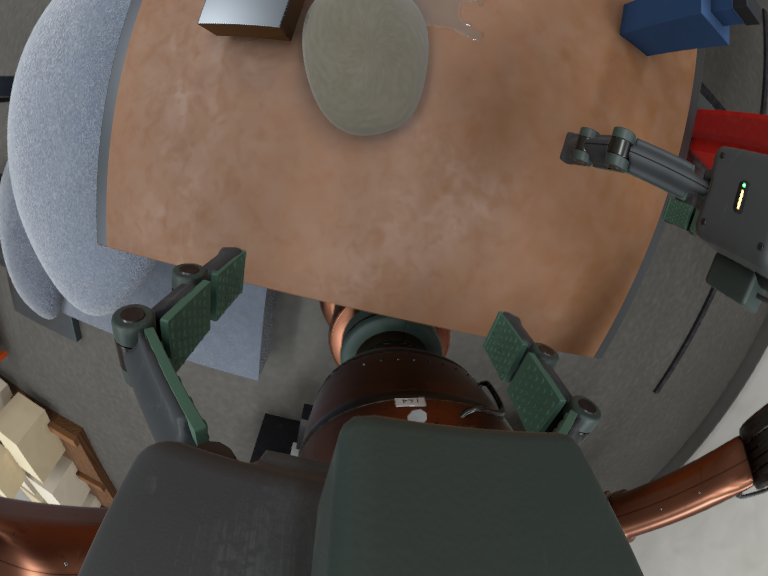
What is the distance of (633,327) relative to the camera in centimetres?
160.1

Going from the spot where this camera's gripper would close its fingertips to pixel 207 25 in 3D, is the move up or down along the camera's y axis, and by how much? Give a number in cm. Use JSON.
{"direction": "up", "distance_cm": 31.6}

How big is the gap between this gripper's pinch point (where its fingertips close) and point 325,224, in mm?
297

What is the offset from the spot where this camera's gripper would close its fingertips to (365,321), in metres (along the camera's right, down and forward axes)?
(-0.043, 0.081, 0.699)

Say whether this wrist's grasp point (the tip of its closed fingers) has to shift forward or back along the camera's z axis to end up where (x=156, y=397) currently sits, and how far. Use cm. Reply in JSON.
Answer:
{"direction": "back", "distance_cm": 10.3}

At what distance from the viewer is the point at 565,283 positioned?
1.626 feet

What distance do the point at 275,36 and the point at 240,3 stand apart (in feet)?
0.211

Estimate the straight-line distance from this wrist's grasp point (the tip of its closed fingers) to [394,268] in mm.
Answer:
305

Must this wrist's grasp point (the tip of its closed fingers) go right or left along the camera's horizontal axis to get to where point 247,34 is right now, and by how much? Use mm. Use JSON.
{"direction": "left", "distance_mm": 163}

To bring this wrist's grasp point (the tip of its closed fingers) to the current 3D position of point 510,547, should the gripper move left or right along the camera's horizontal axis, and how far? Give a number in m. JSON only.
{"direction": "right", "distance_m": 0.017}

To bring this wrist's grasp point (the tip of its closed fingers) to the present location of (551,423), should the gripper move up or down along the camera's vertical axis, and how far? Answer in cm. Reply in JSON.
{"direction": "down", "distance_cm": 5.1}

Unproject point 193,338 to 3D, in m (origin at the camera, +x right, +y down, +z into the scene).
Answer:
(-0.073, 0.019, 0.112)

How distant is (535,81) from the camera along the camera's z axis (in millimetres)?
365

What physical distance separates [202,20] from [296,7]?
11.4 centimetres

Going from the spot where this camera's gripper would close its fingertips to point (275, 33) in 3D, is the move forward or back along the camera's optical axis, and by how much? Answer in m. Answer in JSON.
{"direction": "forward", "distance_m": 0.120}

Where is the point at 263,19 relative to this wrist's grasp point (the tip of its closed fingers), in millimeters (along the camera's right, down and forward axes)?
(-127, -305, 92)

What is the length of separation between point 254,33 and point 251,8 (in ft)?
0.133

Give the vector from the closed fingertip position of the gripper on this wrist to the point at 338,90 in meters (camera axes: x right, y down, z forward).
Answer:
(-0.046, -0.234, 0.159)

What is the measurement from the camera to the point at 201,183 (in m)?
0.408

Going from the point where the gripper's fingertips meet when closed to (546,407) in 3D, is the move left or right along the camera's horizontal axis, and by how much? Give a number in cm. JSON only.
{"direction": "right", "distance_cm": 7.2}
